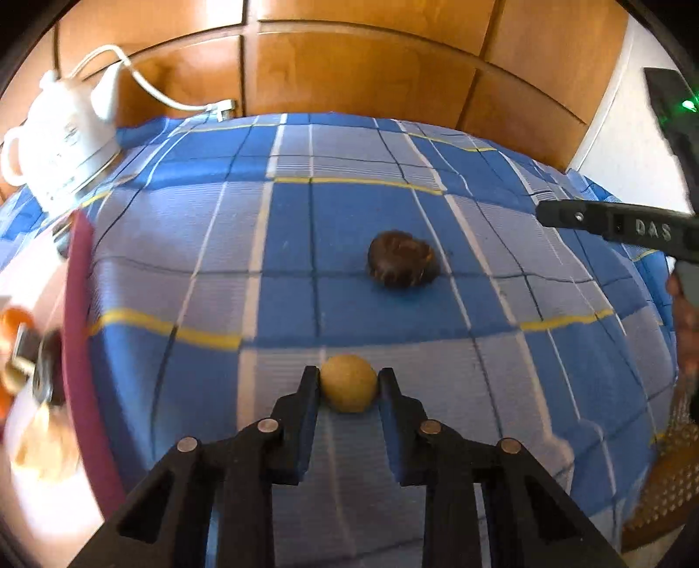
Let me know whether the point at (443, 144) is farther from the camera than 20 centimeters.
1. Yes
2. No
1
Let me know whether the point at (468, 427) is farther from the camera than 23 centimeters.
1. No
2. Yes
1
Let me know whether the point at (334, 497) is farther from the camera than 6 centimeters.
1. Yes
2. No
1
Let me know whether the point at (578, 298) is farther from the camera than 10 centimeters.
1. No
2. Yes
2
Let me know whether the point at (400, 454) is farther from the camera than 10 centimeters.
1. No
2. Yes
1
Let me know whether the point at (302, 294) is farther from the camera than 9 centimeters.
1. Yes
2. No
1
